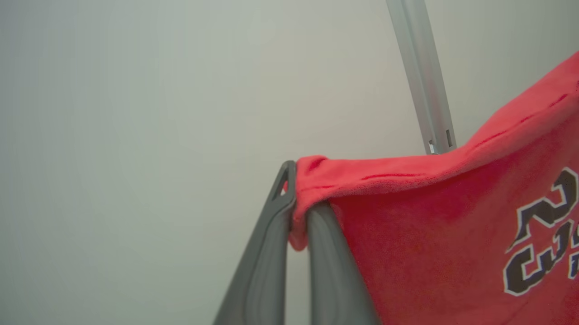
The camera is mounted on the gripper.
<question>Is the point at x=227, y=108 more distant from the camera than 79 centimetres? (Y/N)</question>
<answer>N</answer>
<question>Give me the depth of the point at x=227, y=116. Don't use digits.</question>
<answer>thirty-two centimetres</answer>
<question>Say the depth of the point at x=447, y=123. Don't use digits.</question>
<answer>thirty-nine centimetres</answer>
